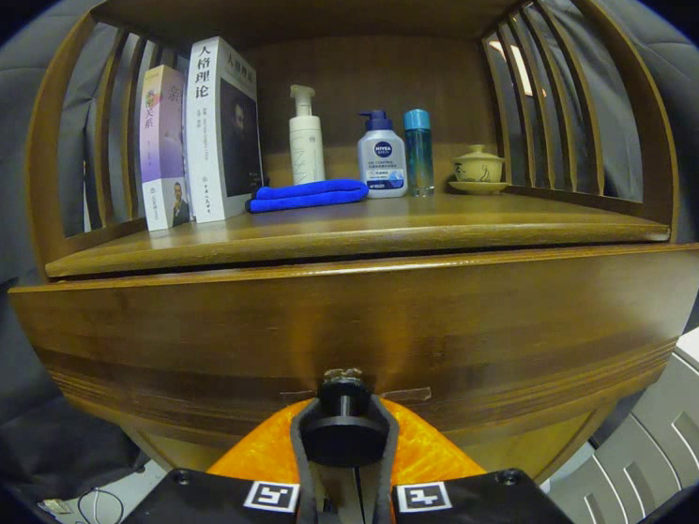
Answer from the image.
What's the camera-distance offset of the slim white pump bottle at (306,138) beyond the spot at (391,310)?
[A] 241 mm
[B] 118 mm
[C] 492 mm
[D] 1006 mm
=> [A] 241 mm
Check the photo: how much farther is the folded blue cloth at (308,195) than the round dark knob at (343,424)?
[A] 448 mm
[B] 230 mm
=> [B] 230 mm
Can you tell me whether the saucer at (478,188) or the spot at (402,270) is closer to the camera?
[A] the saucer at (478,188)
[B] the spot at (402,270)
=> [B] the spot at (402,270)
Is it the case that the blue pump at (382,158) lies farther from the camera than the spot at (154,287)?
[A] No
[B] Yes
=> [B] Yes
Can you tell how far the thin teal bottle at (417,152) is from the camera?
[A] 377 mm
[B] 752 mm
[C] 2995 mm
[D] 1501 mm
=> [A] 377 mm
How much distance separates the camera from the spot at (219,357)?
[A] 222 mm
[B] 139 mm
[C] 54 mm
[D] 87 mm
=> [B] 139 mm
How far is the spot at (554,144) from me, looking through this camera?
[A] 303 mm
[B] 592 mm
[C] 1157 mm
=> [A] 303 mm
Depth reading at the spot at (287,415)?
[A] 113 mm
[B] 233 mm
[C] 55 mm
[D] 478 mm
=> [A] 113 mm
